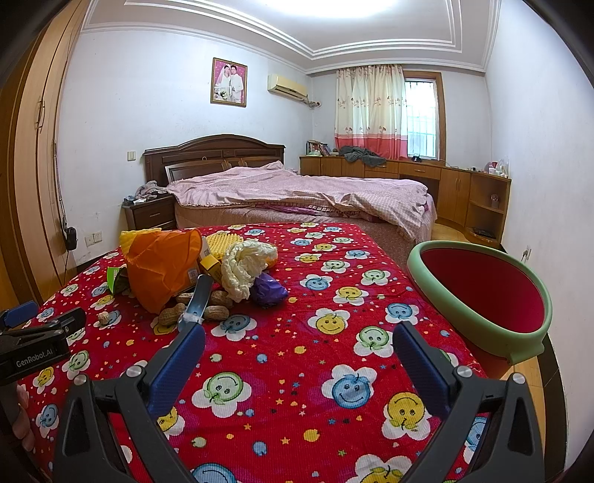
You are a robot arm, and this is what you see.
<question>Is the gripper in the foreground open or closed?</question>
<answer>The gripper is open.</answer>
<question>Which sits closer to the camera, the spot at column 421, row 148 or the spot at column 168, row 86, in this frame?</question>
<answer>The spot at column 168, row 86 is closest.</answer>
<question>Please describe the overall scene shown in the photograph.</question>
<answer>The photograph shows a bedroom with white walls, wooden furniture and a bed covered in pink bedding. In the foreground, a red cloth patterned with smiling flowers holds a pile of assorted items, including an orange bag and a purple crumpled item. A green-rimmed tub with a red interior stands to the right, near the wall.</answer>
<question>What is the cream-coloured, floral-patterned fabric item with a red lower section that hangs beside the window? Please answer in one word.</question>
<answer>Curtain</answer>
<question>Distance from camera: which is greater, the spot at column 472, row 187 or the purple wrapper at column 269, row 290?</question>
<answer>The spot at column 472, row 187 sits farther back.</answer>
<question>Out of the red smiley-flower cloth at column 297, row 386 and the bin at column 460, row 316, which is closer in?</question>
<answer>Pretty sure it's the red smiley-flower cloth.</answer>
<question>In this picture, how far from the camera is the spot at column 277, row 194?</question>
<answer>Roughly 1.28 m.</answer>
